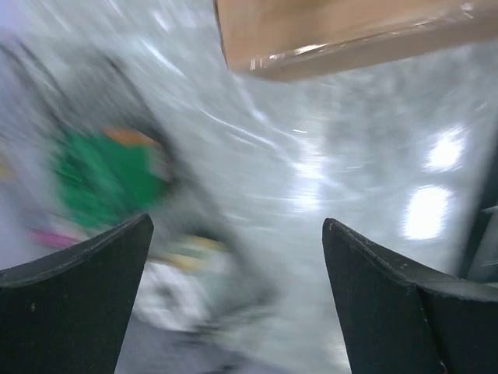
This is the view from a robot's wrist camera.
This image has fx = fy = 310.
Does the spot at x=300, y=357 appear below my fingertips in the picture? Yes.
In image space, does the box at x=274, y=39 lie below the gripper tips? No.
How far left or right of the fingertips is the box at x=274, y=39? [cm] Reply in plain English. The left/right displacement of the box at x=274, y=39 relative to the tool tip is 2.1 cm to the right.
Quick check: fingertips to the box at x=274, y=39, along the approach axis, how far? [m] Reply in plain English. The approach-axis offset between the TCP and the box at x=274, y=39 is 0.119 m.
